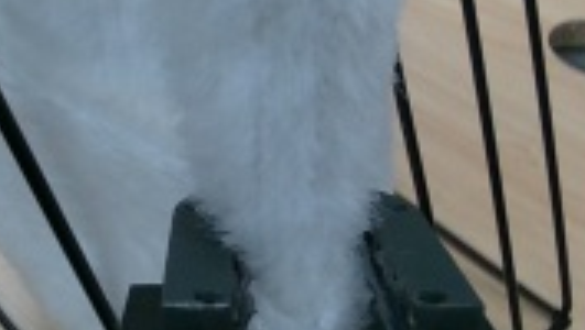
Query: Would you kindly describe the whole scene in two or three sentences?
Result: A pale, fluffy material fills the middle of the view and narrows down between two dark gripper jaws at the bottom. Thin black bars or wires run along both sides, and a light wood-like surface with a dark oval opening is visible on the right.
Query: closer one? the surface at (375, 21) / the surface at (431, 97)
Result: the surface at (375, 21)
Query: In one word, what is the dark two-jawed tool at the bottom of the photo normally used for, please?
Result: Gripping
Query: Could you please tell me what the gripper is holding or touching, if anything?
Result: Something white and fuzzy
Query: Where along the depth axis is the spot at (193, 4), counting from the camera?
Result: 3 inches
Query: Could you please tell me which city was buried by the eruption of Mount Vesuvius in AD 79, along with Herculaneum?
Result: Pompeii
Query: Depth ordering question: the surface at (80, 222) in front of the surface at (437, 64) relative to the camera? Write 1 for yes and 0 for no.
Result: 1
